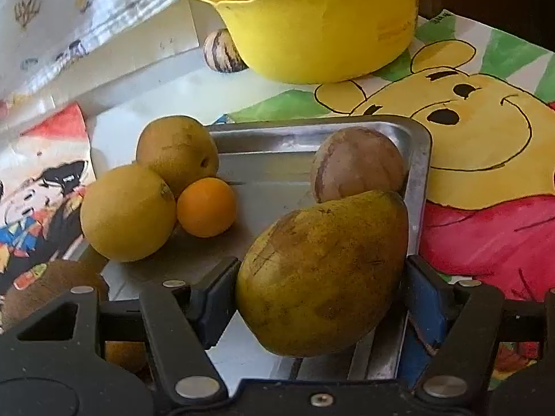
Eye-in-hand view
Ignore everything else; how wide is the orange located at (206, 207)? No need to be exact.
Approx. 35 mm.
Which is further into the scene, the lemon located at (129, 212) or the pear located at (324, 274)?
The lemon.
